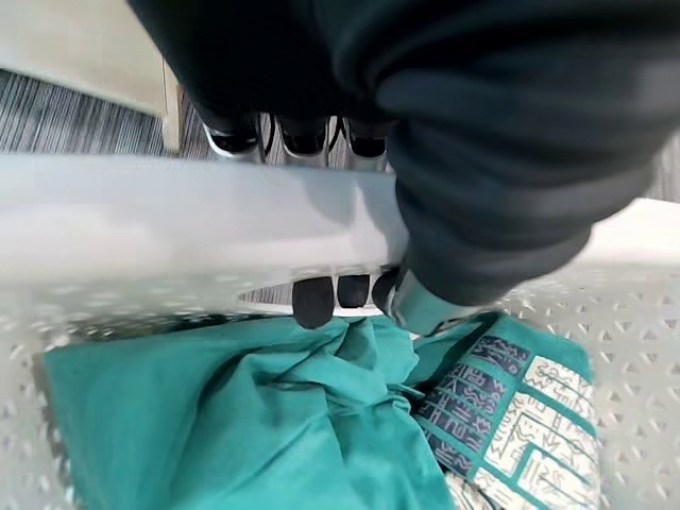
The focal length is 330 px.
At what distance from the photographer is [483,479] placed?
0.584 ft

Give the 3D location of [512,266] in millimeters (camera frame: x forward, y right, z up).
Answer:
(66, 33, 2)

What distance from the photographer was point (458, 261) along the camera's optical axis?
0.069 meters

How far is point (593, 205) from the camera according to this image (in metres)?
0.052

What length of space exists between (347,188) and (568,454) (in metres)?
0.203

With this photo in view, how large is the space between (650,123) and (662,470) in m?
0.221

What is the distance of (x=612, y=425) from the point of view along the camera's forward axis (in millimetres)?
198

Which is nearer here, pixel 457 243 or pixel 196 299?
pixel 457 243

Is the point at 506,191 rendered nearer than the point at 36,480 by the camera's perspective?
Yes

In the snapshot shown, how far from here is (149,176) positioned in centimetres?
7.1

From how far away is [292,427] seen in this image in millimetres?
140

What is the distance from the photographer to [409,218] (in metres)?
0.073

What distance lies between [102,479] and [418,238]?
14.1 centimetres

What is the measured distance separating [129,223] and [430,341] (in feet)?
0.662

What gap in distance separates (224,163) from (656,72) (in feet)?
0.239

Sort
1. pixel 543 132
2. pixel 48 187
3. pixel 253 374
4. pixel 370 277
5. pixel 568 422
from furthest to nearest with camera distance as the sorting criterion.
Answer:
1. pixel 568 422
2. pixel 253 374
3. pixel 370 277
4. pixel 48 187
5. pixel 543 132

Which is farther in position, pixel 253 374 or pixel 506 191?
pixel 253 374

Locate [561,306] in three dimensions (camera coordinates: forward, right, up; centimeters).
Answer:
(21.8, 14.1, -2.1)

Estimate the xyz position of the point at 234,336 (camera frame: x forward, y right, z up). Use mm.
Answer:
(151, -51, -28)

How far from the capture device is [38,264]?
0.066 m

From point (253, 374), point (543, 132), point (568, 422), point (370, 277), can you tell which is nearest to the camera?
point (543, 132)

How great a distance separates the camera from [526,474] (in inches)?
7.04

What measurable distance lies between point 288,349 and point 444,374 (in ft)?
0.371
